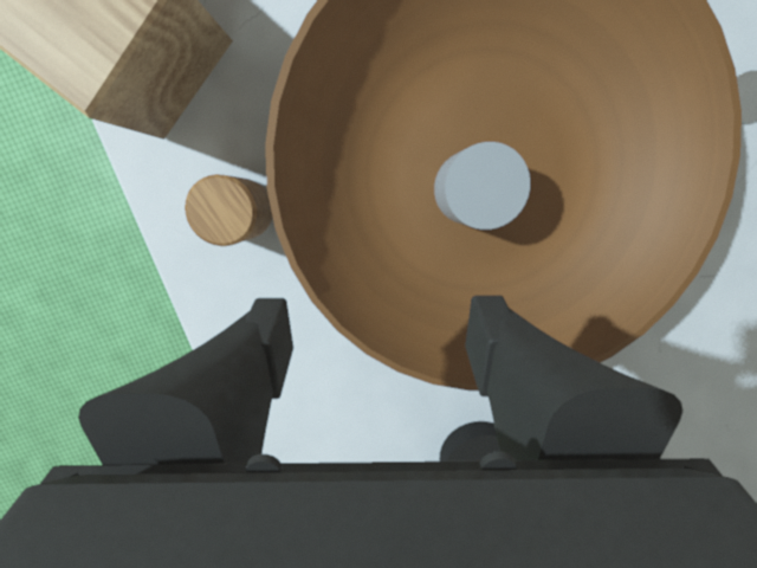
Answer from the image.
- left-right and up-down from the gripper axis to the coin at <748, 95> (cm; count right and up as positive): 17, 5
- the cap at <483, 186> lateral offset from the gripper axis (cm; use signs: + is right): 4
- the bowl at <537, 86> fingertip range (cm): 14
- sideways offset of the block at <117, 55> from fingertips (cm; use signs: + is right): -8
- lateral correction for the surface at <465, 329> (cm; use signs: + is right): 4
- the cylinder at <227, 210> vs the surface at <512, 279> nearest fingers: cylinder at <227, 210>
- range to the surface at <299, 167> from gripper tips (cm): 9
- fingertip plane to the coin at <748, 95> (cm): 11
